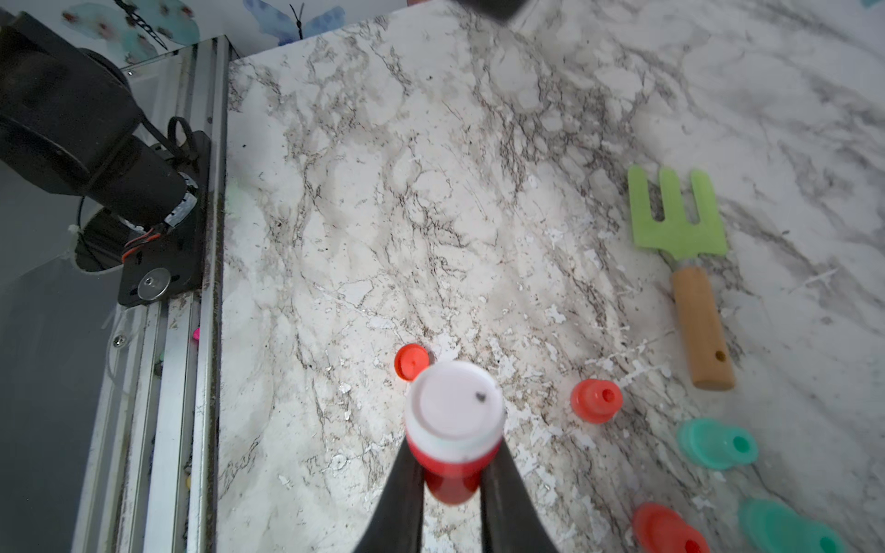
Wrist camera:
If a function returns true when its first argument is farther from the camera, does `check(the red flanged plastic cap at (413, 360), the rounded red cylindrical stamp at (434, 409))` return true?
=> Yes
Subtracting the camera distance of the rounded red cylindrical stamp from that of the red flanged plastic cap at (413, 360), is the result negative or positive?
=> Positive
